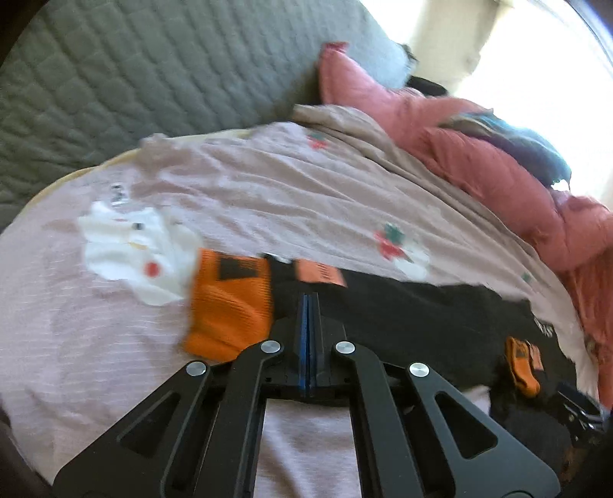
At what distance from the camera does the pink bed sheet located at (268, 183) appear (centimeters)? 28.0 cm
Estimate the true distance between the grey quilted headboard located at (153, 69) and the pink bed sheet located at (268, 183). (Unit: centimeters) 26.3 cm
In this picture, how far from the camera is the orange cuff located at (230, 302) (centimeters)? 13.2 cm
